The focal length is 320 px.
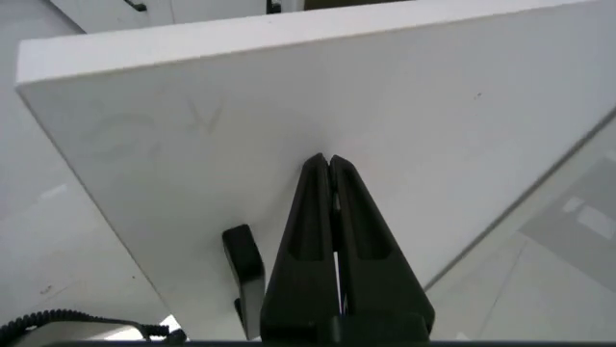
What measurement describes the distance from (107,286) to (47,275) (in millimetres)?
149

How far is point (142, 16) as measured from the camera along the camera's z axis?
893 mm

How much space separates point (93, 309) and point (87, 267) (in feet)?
0.38

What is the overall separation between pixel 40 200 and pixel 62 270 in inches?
10.13

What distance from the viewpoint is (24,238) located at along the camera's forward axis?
810 mm

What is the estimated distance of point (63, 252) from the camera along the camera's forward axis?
31.29 inches

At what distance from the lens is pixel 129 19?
0.94 metres

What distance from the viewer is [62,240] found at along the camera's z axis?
0.81m

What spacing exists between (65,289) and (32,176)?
1.385 feet

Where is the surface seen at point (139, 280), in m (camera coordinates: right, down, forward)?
(-0.414, 0.255, 0.771)

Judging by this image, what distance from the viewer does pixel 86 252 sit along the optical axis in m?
0.80

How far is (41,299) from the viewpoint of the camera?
716 mm

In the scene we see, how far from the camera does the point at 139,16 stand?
905 millimetres

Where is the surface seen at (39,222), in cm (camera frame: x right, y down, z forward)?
(-72.1, 12.4, 84.3)
